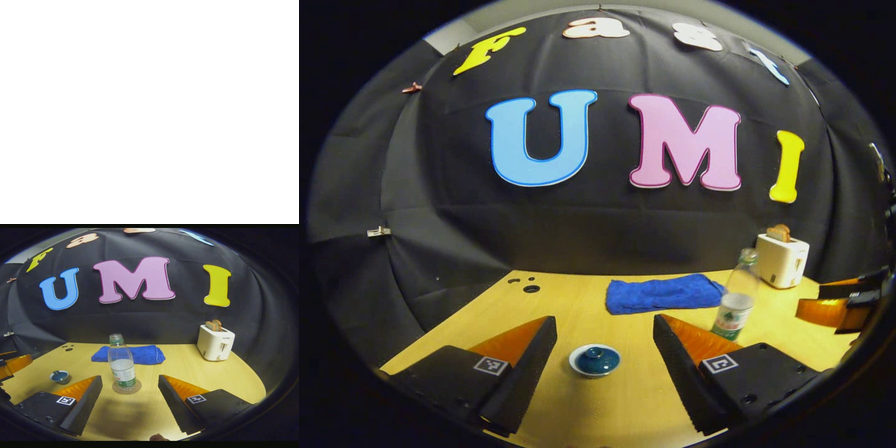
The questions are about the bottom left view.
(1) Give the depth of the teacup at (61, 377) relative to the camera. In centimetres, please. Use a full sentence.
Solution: The teacup at (61, 377) sits 27.7 centimetres from the camera.
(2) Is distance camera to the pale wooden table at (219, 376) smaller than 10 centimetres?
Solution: no
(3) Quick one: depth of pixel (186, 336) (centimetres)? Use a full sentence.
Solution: Seen from the camera, pixel (186, 336) lies at a depth of 61.2 centimetres.
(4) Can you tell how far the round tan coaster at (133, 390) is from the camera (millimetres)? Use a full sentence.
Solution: The distance between the lens and the round tan coaster at (133, 390) is 302 millimetres.
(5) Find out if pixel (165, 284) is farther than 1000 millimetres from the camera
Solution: no
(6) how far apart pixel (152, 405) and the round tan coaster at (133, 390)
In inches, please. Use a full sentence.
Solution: A straight line from pixel (152, 405) to the round tan coaster at (133, 390) would be 3.3 inches long.
